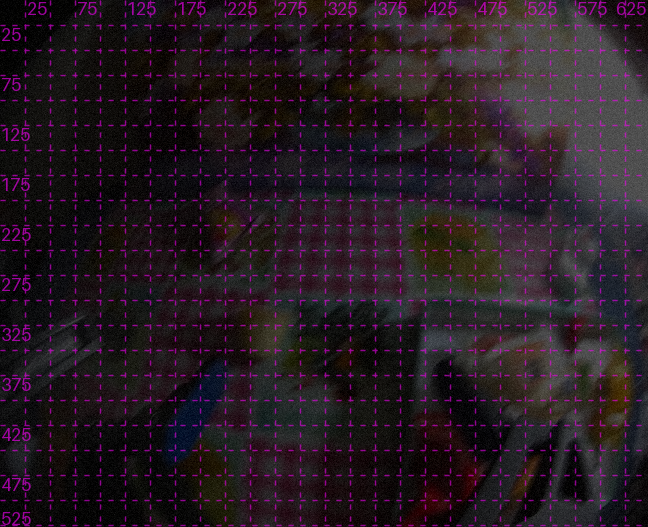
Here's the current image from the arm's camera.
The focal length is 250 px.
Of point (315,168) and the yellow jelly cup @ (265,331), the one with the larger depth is point (315,168).
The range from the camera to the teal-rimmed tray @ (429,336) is 7.4 in.
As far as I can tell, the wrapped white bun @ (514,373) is 4.3 in from the camera.
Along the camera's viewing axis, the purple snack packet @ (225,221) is 8.9 in out.
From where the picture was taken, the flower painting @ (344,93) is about 7.9 in away.
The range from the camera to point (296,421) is 6.4 in.
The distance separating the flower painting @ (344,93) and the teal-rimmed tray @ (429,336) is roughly 9.8 in.
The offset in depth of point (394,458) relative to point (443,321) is -1.8 in.
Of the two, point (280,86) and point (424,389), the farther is point (280,86).
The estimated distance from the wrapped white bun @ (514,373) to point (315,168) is 10.8 in.
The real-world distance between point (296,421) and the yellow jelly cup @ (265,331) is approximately 2.8 in.
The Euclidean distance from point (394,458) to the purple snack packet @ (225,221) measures 10.0 in.
